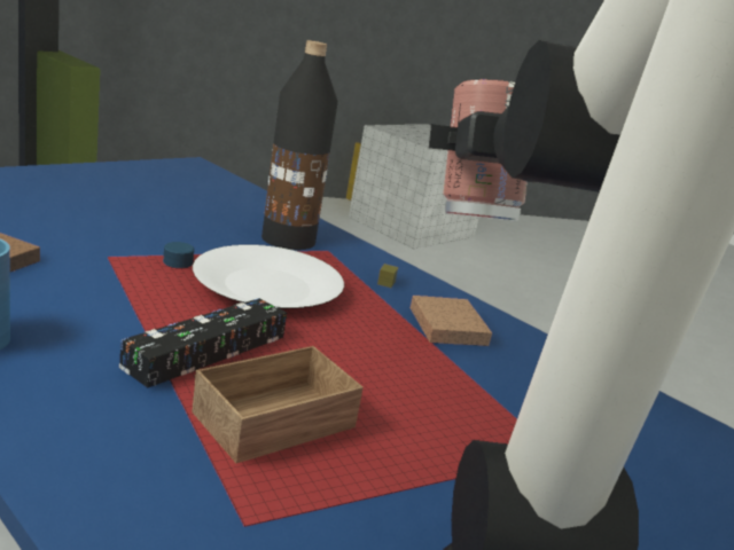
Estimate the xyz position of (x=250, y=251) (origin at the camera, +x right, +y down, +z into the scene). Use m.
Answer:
(-0.169, -0.034, 1.073)

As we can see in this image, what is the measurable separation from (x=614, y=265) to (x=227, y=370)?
1.440 ft

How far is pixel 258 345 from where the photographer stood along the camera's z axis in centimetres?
85.1

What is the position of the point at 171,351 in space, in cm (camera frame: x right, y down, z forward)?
(-19.7, 7.7, 74.4)

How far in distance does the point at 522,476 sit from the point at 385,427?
300mm

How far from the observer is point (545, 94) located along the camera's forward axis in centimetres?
45.3

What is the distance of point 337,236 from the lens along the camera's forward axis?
125.4 centimetres

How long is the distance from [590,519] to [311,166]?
0.758 m

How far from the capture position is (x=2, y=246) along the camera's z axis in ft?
2.470

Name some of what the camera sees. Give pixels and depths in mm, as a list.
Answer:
- box [450,321]: 962 mm
- cylinder [178,254]: 1006 mm

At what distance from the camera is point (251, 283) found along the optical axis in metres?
1.003

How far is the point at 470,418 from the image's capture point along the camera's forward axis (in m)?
0.790

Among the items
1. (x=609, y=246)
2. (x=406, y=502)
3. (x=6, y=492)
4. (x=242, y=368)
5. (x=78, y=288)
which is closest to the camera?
(x=609, y=246)

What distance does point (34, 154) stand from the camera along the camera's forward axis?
2425 millimetres

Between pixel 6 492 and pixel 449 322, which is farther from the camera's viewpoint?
pixel 449 322

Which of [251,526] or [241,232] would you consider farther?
[241,232]

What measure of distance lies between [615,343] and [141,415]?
0.471 m

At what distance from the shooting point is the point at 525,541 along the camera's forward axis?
45.5 cm
